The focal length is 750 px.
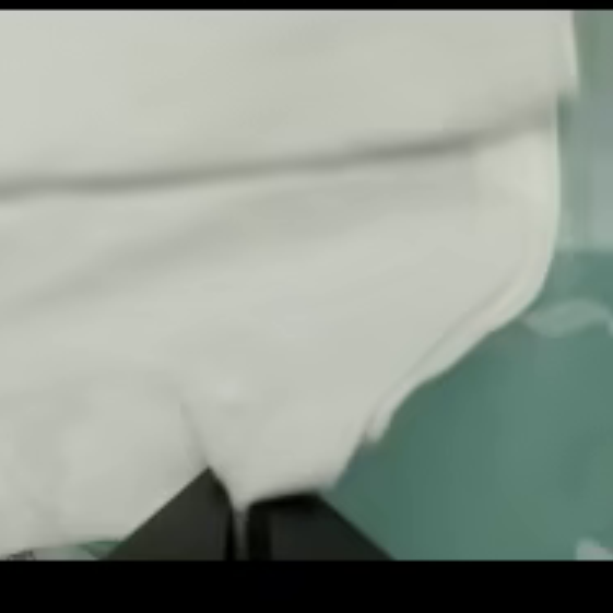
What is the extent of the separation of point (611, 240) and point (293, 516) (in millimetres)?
133

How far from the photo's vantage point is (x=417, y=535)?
0.865 feet

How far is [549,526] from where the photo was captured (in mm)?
251

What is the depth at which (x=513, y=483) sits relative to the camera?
252mm

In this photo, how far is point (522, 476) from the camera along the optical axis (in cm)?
25.0

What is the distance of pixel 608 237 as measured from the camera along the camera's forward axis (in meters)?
0.227

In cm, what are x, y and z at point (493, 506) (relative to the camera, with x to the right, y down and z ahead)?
(6.2, 6.7, 25.5)

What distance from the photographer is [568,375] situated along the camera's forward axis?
238mm

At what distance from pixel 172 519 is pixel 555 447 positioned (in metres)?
0.145

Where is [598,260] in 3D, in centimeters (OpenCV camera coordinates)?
(8.5, -1.3, 22.9)

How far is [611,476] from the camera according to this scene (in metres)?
0.240

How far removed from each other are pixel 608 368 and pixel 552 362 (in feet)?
0.050

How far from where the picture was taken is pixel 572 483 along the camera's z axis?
245 millimetres

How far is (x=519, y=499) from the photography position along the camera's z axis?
0.252 meters

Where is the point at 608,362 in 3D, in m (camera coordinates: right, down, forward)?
(0.090, 0.017, 0.234)
